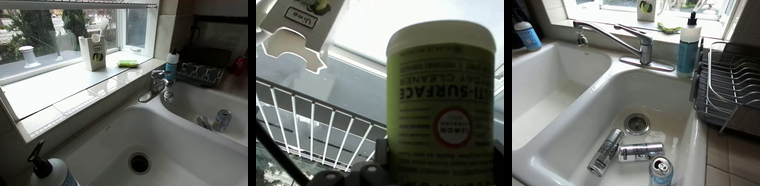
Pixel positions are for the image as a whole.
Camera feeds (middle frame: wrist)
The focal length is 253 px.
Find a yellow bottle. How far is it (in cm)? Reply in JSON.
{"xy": [440, 103], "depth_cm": 12.9}
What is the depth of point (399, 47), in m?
0.14
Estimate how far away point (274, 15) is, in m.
0.46
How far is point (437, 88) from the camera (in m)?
0.13
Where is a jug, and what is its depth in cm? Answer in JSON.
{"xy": [314, 32], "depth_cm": 47.3}
